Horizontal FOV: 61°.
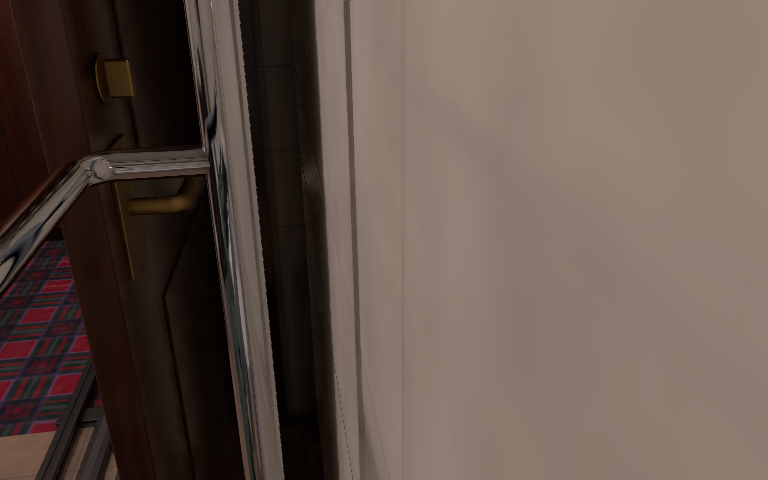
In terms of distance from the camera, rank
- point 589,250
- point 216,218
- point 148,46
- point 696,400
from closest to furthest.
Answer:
point 696,400
point 589,250
point 216,218
point 148,46

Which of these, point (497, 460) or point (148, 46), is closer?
point (497, 460)

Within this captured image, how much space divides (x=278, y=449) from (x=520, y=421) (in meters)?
0.361

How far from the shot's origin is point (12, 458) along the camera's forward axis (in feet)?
5.745

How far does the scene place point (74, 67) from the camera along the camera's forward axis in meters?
0.549

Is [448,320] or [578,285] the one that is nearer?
[578,285]

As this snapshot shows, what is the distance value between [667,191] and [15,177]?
3.328m

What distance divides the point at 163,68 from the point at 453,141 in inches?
32.34

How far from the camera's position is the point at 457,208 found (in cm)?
15.1

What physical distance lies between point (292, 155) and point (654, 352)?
1.552 meters

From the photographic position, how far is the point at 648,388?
2.91 inches

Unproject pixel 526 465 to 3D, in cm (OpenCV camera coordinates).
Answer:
(2.6, 4.1, 11.7)

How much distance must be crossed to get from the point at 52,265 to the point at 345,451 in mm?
2601

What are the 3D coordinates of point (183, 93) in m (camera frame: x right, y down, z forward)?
(-0.314, -0.229, 1.015)

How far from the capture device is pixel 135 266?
2.219 feet

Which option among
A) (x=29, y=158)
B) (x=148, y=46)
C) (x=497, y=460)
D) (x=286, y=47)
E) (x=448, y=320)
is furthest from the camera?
(x=29, y=158)

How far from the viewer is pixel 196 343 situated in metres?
0.993

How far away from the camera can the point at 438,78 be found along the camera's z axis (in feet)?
0.524

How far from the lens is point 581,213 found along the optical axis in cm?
8.7

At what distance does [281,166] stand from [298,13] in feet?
2.010

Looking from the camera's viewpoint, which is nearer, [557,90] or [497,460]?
[557,90]

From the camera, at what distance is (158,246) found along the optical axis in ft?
2.653

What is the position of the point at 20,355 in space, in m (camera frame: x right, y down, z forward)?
(-1.235, 0.392, 2.205)
